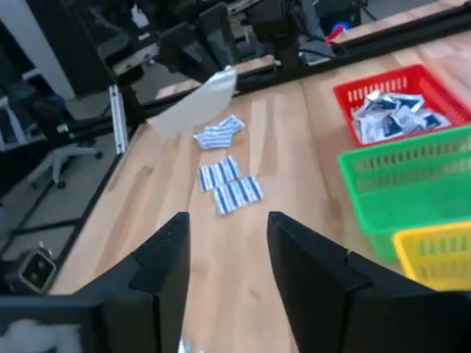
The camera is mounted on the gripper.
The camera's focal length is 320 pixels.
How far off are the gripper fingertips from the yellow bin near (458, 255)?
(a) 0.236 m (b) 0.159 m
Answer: a
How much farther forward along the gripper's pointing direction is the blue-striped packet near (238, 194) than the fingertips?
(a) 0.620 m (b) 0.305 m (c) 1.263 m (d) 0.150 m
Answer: b
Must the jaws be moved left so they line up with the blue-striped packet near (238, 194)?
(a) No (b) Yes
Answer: a
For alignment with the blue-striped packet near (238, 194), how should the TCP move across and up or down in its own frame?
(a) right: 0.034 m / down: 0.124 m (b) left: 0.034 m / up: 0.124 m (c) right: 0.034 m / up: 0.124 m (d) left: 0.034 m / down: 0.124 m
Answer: a
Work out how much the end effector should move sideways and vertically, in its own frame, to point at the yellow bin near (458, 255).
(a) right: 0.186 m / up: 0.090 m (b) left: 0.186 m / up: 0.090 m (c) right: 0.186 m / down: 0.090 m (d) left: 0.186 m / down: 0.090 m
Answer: c
